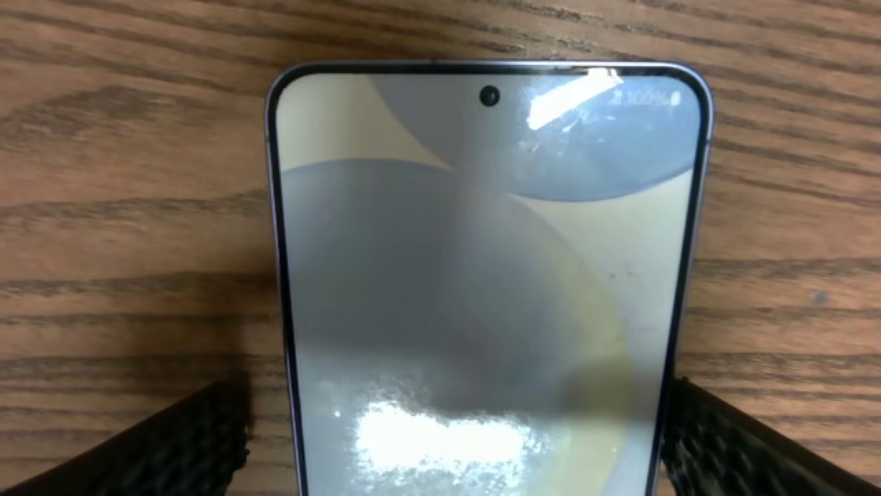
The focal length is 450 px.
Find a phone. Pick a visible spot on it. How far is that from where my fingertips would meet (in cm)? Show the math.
Where the fingertips would meet: at (437, 407), depth ≈ 9.5 cm
Phone: at (487, 183), depth ≈ 7.7 cm
Forward = object depth - fingertip depth = 7.7 - 9.5 = -1.8 cm
Right of the fingertips ≈ 0.9 cm
Down from the fingertips ≈ -4.5 cm
Total distance = √(forward² + right² + down²) = √((-1.8)² + 0.9² + (-4.5)²) = 4.9 cm
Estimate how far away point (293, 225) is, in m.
0.080
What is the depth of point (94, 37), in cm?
7.9
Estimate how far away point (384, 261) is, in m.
0.081
